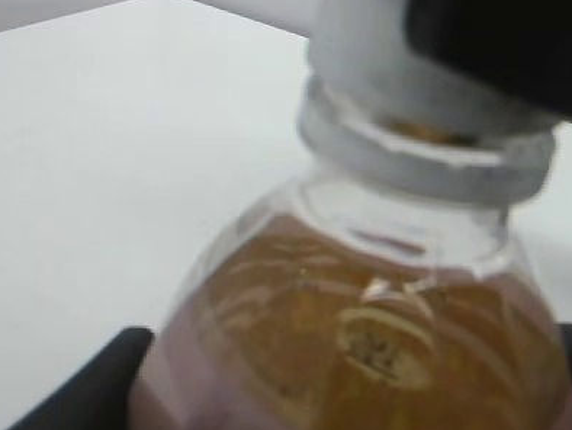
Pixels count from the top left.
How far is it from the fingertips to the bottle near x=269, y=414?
roughly 0.05 m
